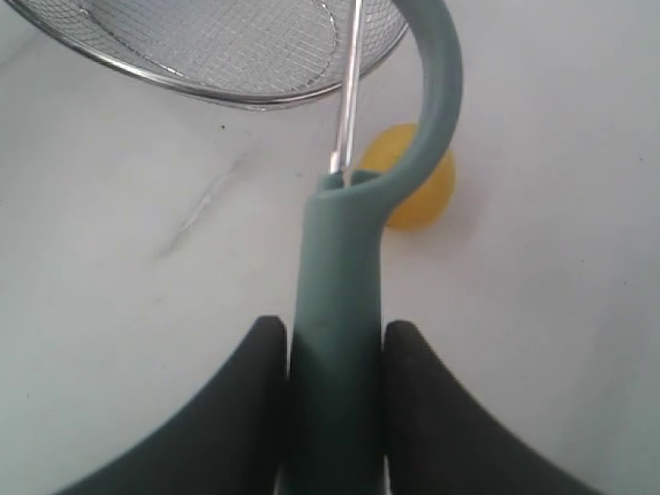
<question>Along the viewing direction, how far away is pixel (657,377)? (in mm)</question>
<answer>It's roughly 324 millimetres from the lens.</answer>
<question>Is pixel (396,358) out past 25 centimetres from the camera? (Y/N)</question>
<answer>N</answer>
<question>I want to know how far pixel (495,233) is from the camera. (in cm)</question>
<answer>Estimated at 35.4 centimetres.</answer>
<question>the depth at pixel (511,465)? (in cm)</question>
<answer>It's 6.9 centimetres away.</answer>
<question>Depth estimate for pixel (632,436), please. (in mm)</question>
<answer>Maybe 311 millimetres.</answer>
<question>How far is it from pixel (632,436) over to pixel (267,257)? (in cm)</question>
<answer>It comes to 22.4 centimetres.</answer>
